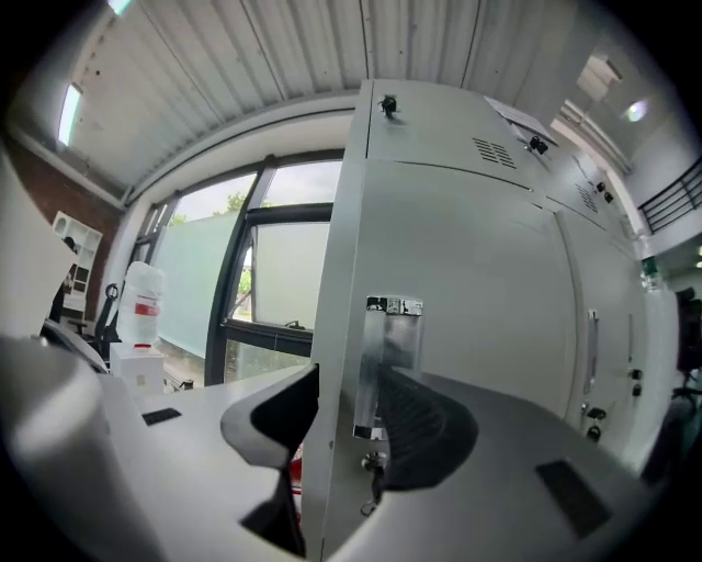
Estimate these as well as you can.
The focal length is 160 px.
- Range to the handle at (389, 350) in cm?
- 11.2 cm
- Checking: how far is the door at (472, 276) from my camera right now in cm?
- 12.4 cm
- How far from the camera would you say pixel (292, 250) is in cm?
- 110.8 cm
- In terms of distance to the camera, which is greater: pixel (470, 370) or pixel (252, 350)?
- Pixel (252, 350)
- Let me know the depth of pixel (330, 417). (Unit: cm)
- 11.9 cm
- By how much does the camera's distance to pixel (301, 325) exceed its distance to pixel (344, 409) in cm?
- 92.2 cm
